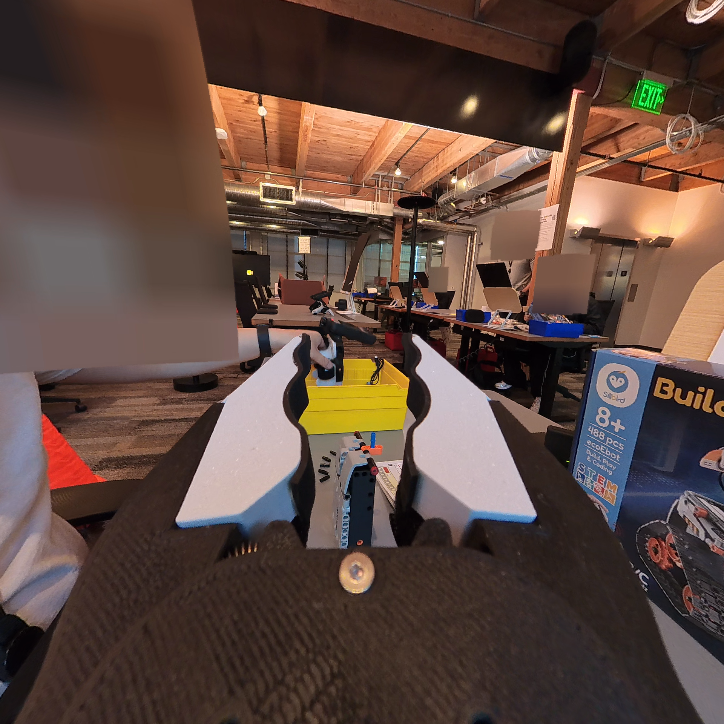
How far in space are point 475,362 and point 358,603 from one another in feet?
11.682

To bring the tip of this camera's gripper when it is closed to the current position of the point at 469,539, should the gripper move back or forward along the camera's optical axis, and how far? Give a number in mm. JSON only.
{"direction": "back", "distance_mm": 88}

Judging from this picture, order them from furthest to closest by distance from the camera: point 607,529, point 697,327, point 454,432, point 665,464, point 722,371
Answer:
point 697,327
point 665,464
point 722,371
point 454,432
point 607,529

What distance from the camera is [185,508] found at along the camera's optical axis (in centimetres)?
6.4

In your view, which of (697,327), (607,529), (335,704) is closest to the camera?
(335,704)

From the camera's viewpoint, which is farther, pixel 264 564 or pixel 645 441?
pixel 645 441

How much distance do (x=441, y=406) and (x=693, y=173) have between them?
25.028ft

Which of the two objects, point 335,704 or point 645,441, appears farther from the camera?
point 645,441

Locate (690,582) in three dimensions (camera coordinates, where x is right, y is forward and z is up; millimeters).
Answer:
(280, 259, -188)

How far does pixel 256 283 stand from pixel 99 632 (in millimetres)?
3615

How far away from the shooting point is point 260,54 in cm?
228.8

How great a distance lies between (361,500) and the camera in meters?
0.304

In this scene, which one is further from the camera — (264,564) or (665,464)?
(665,464)

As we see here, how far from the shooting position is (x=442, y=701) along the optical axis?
0.125 ft

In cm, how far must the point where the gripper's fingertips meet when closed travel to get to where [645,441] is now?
31.7

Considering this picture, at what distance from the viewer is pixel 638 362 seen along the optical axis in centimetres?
29.4

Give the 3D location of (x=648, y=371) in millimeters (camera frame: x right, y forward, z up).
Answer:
(268, 285, -9)

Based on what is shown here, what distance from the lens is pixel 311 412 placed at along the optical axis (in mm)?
564

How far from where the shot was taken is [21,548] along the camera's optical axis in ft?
0.889

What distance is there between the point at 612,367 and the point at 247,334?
550 millimetres

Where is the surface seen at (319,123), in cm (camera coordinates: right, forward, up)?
(-65.7, 470.7, 370.2)

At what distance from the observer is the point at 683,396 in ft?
0.850

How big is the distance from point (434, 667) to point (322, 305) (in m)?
2.102

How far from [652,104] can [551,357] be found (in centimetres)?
295.0

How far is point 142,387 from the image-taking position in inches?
108.53

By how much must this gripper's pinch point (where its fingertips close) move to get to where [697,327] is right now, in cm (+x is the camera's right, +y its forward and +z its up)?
(38.5, 19.4, 2.6)

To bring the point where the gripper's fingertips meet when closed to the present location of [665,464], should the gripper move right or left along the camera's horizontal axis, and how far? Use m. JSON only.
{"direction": "right", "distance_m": 0.275}
